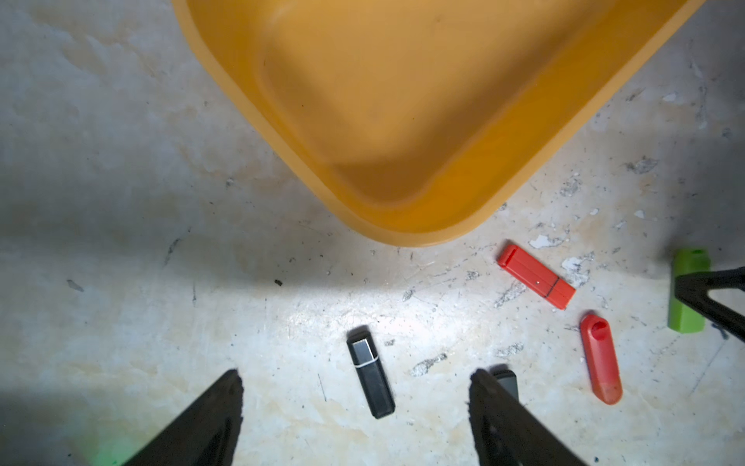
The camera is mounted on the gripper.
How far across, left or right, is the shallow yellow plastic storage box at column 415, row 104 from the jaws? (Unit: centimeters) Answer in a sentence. The lateral move that lines the hand up with the shallow yellow plastic storage box at column 415, row 104 is 3.4 cm right.
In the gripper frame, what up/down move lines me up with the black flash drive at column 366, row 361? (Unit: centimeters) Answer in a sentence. The gripper's vertical error to the black flash drive at column 366, row 361, expressed in its own frame, is 6.5 cm down.
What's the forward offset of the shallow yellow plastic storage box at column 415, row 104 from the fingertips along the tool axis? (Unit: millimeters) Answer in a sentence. The along-axis distance from the fingertips to the shallow yellow plastic storage box at column 415, row 104 works out to 122 mm.
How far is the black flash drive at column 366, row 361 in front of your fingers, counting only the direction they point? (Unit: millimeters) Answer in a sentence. The fingertips would draw even with the black flash drive at column 366, row 361 after a forward move of 60 mm.
